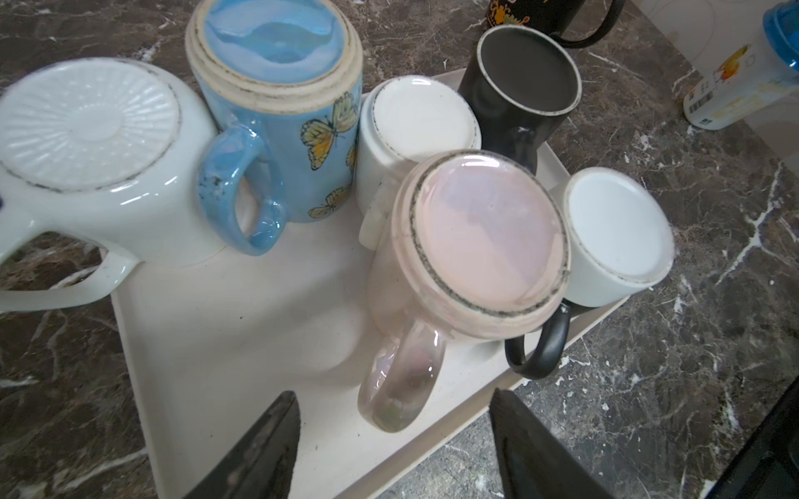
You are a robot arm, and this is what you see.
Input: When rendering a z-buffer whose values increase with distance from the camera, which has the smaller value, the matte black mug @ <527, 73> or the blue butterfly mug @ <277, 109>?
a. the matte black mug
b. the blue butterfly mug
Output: b
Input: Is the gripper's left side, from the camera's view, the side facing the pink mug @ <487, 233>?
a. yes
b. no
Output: b
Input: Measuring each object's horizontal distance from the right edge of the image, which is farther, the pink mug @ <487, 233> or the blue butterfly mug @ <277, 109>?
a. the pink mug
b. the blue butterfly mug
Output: b
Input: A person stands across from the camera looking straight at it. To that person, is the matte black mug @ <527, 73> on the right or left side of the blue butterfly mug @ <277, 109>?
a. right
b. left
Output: b
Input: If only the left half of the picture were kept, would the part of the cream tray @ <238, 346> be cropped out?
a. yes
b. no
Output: b
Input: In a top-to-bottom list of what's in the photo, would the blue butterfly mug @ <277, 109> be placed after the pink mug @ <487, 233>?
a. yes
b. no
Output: b
